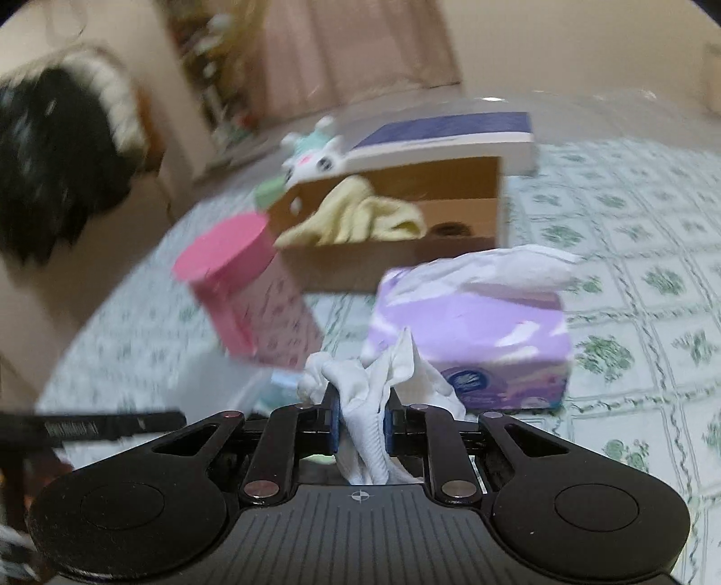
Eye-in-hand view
### How far from the camera would you say the surface at column 495, row 424 is? Use a full sentence.
The camera sees the surface at column 495, row 424 at a depth of 0.3ft.

### How far into the scene is the surface at column 251, row 77, counting from the camera? Use a full sentence.
The depth of the surface at column 251, row 77 is 6.0ft.

### Distance from camera: which is greater, the surface at column 291, row 92 or the surface at column 125, row 131? Use a full sentence.
Of the two, the surface at column 291, row 92 and the surface at column 125, row 131, the farther is the surface at column 291, row 92.

### What's farther from the viewpoint: the surface at column 188, row 196 or the surface at column 264, row 129? Use a full sentence.
Between the surface at column 188, row 196 and the surface at column 264, row 129, the more distant from the lens is the surface at column 264, row 129.

### Next, the distance between the surface at column 251, row 77 and the surface at column 264, row 129. Use a full sentence.
distance from the surface at column 251, row 77 to the surface at column 264, row 129 is roughly 1.4ft

### Please report the distance between the lens and the surface at column 576, row 178. Use a full sentence.
Along the camera's viewing axis, the surface at column 576, row 178 is 1.3ft out.

### How far are the surface at column 291, row 92 and the surface at column 188, row 196 from each other? Use a full sentence.
The estimated distance from the surface at column 188, row 196 to the surface at column 291, row 92 is 3.3ft.

